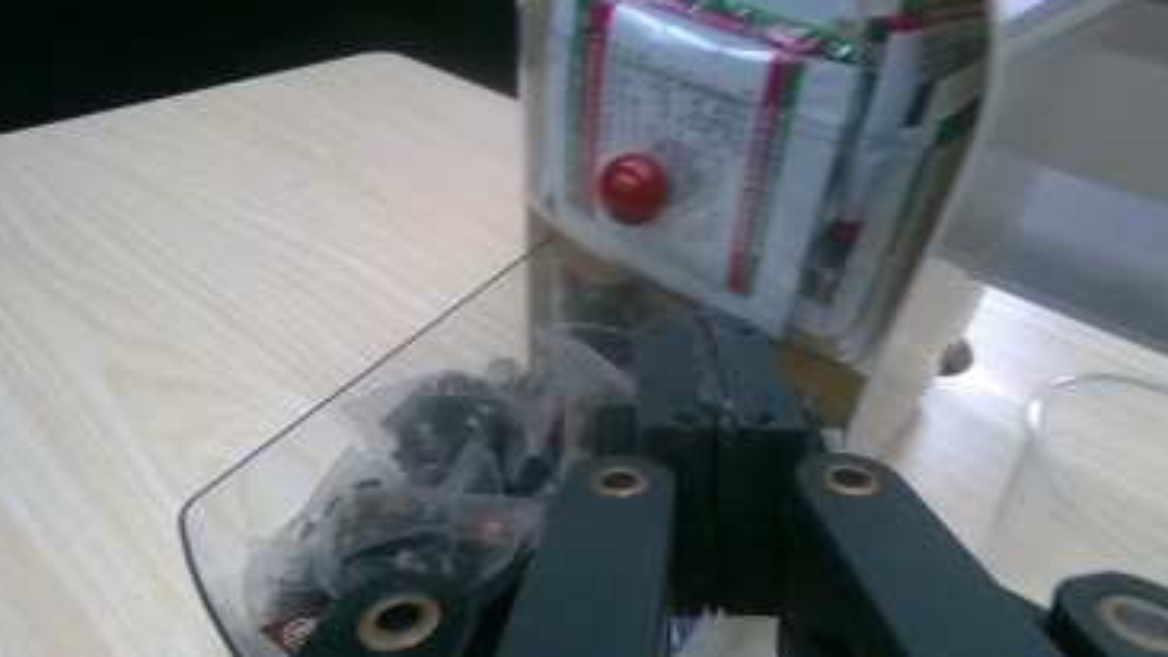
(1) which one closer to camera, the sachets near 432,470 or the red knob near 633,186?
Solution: the red knob
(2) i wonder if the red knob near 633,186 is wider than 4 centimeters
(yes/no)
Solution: no
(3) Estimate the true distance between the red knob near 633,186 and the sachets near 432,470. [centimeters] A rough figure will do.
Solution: 10 centimeters
